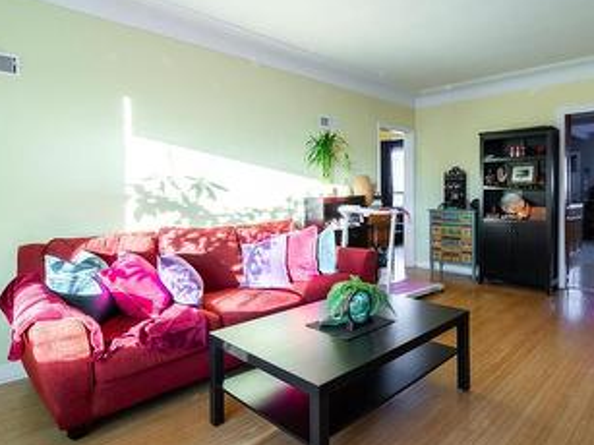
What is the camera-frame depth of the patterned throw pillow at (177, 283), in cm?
255.8
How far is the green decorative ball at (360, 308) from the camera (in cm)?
215.6
